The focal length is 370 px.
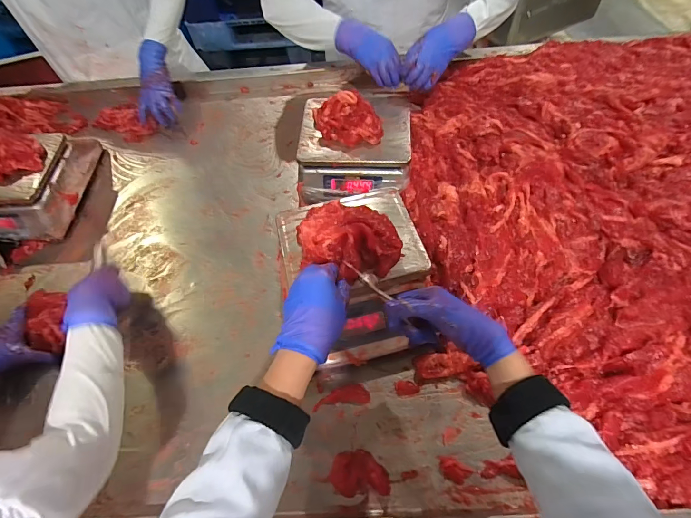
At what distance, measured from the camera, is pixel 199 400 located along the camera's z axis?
1.938ft

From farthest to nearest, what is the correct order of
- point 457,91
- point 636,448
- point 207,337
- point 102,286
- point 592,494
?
point 457,91
point 207,337
point 102,286
point 636,448
point 592,494

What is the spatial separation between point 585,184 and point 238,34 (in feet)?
6.373

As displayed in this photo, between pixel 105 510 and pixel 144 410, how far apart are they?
0.133 metres

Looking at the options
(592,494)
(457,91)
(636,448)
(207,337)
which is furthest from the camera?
(457,91)

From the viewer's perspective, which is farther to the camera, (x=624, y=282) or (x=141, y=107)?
(x=141, y=107)

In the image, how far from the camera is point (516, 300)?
0.608 meters

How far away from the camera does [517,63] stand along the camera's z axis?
89.5 centimetres

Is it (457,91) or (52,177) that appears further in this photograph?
(457,91)

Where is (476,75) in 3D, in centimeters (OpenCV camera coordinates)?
(32.2, -45.0, 90.6)

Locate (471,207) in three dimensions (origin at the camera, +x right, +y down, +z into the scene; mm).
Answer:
(227, -93, 668)

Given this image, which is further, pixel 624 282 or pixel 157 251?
pixel 157 251

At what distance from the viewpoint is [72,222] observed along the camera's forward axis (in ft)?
2.608

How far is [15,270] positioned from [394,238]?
783mm

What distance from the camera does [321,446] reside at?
0.546 metres

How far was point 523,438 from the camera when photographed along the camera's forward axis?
0.353 metres

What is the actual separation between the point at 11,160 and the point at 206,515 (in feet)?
2.633

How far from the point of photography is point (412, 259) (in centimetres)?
53.7

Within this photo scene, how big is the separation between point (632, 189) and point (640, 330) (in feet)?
0.857

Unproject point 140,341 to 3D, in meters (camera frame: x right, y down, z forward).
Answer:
(-0.359, 0.145, 0.646)

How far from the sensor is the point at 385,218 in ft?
1.770

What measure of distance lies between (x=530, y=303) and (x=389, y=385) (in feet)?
0.886

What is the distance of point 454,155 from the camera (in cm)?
79.9
